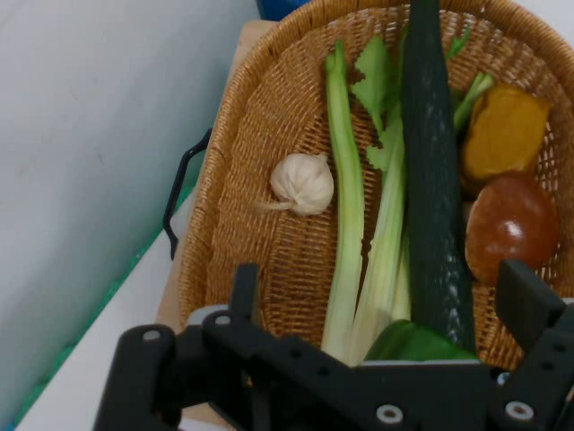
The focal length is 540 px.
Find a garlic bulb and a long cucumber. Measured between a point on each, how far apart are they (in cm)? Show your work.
Garlic bulb: at (303, 181), depth ≈ 40.1 cm
Long cucumber: at (436, 189), depth ≈ 37.3 cm
Difference across the image ≈ 9.0 cm
Depth difference = 40.1 - 37.3 = 2.8 cm
Straight-line distance = √(difference across the image² + depth difference²) = √(9.0² + 2.8²) = 9.4 cm
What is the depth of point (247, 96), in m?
0.421
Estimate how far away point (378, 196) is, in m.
0.436
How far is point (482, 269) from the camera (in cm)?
35.1
